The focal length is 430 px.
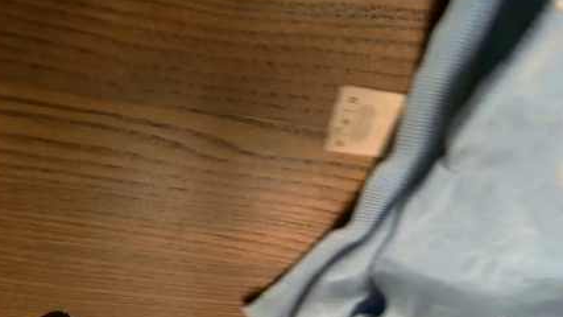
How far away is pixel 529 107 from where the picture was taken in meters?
0.16

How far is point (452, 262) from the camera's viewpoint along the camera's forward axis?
0.665ft

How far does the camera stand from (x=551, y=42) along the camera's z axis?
147 millimetres

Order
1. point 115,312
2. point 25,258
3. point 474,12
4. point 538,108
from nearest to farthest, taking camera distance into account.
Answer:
1. point 474,12
2. point 538,108
3. point 25,258
4. point 115,312

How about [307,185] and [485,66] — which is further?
[307,185]

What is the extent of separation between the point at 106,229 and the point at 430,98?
0.453ft

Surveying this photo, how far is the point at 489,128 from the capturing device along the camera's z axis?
164 millimetres

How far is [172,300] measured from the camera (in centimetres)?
20.3

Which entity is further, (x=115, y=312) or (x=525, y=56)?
(x=115, y=312)

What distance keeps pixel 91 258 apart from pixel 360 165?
12.2 cm

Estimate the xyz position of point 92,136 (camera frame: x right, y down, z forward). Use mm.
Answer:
(-67, -8, 153)

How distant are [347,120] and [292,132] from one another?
21 millimetres

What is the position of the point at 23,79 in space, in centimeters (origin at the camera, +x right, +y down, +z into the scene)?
(-8.4, -2.5, 14.0)

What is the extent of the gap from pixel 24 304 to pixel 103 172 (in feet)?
0.30

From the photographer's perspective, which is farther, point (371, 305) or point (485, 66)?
point (371, 305)

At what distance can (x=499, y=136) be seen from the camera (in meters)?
0.17

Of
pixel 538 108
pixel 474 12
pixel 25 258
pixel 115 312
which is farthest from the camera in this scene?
pixel 115 312

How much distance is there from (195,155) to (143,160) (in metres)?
0.02

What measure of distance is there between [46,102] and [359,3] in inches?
4.24

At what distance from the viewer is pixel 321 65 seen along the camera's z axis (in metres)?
0.15

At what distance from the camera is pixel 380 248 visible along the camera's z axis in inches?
7.63

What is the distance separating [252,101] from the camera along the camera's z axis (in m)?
0.15

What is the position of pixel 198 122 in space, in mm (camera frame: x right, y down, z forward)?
(-30, -13, 154)
